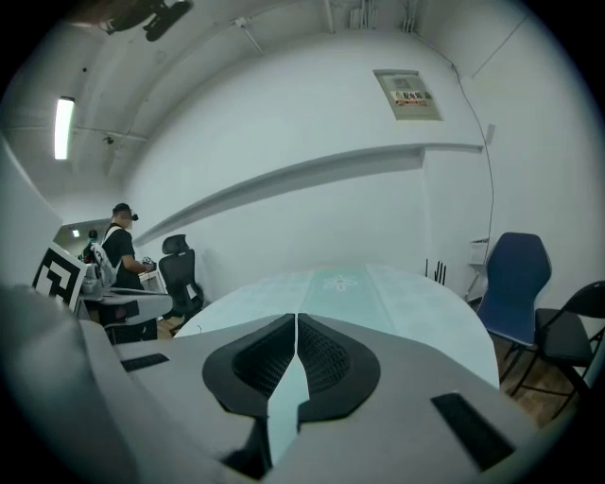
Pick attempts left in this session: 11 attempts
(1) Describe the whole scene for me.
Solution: A gripper with dark ribbed fingers points toward a table with a pale covering in a white-walled room. A person in dark clothes and a cap stands on the left near a black office chair, and more chairs are on the right. A framed picture hangs high on the wall.
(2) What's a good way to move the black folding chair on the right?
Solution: Fold it, then lift by the frame.
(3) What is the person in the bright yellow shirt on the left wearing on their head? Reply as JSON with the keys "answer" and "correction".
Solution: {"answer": "a dark cap", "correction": "The person's shirt is dark, not bright yellow."}
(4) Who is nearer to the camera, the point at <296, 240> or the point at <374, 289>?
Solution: point at <374, 289>
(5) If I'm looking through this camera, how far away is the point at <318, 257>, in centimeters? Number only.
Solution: 115.8
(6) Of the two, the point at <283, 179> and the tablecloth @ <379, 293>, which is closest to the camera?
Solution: tablecloth @ <379, 293>
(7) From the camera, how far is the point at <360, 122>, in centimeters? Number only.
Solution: 75.3
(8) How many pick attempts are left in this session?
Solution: There are 11 attempts left in this session.
